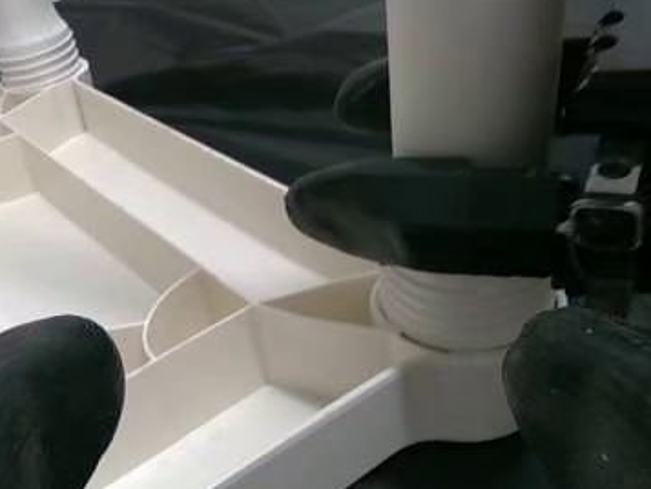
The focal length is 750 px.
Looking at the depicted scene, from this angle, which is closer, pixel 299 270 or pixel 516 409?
pixel 516 409

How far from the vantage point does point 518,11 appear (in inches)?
6.16

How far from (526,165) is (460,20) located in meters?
0.036

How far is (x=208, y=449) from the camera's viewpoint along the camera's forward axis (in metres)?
0.208

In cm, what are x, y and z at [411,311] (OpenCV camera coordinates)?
(2.1, 1.7, 19.1)

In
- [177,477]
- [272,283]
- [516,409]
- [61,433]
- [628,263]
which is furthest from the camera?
[272,283]

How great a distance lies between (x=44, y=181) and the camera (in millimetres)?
329

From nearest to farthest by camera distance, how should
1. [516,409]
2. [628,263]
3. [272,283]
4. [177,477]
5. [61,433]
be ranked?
[61,433] < [516,409] < [628,263] < [177,477] < [272,283]

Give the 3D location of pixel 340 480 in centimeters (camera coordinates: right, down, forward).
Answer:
(0.4, 6.2, 19.1)

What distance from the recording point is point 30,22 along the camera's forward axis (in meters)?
0.348

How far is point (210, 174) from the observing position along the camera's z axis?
0.303 metres

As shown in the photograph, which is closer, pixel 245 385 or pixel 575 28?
pixel 575 28

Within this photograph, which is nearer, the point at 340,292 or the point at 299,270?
the point at 340,292

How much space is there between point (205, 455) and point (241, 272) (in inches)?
3.34

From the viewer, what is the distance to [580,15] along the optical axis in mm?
170

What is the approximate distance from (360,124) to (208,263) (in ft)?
0.284

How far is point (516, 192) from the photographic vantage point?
0.161 m

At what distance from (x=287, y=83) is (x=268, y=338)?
22.0 cm

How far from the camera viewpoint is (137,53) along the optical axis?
447 mm

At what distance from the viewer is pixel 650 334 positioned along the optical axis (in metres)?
0.083

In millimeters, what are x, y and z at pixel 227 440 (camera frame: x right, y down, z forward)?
(-28, 57, 210)

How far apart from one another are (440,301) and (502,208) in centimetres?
3.3

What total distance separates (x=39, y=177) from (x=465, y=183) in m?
0.231
